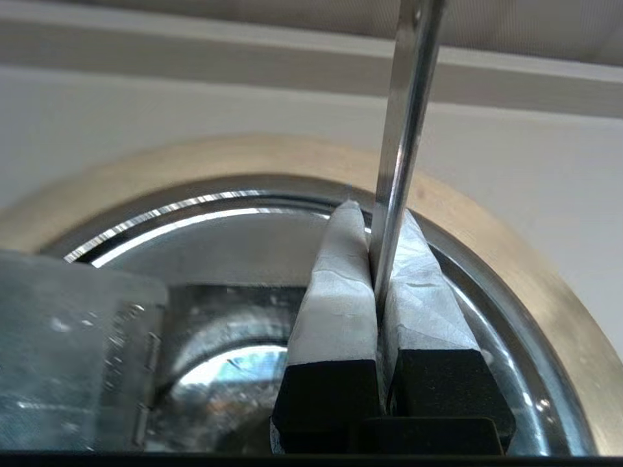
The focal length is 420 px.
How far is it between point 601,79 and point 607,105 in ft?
0.084

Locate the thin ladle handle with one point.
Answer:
(406, 117)

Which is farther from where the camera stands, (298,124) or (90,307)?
(298,124)

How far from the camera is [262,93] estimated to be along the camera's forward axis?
0.863 feet

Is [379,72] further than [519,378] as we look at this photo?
Yes

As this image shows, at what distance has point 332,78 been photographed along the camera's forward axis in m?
0.261

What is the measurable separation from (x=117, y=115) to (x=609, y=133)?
0.313 meters

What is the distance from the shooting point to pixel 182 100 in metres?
0.252

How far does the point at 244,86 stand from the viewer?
0.865 feet

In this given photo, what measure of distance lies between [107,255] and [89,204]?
28 millimetres

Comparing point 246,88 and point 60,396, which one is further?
point 246,88

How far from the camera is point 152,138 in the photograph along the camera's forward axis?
236 millimetres

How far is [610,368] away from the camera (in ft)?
0.599

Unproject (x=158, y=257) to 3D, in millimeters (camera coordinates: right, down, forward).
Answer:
(-68, 11, 190)

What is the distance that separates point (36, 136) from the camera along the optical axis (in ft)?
0.740

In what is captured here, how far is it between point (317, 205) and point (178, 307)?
8.2 cm

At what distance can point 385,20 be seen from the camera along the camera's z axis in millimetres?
251

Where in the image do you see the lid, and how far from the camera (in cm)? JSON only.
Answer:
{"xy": [227, 259], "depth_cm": 19.4}

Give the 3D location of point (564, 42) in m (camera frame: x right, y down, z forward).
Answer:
(0.163, -0.124, 0.263)
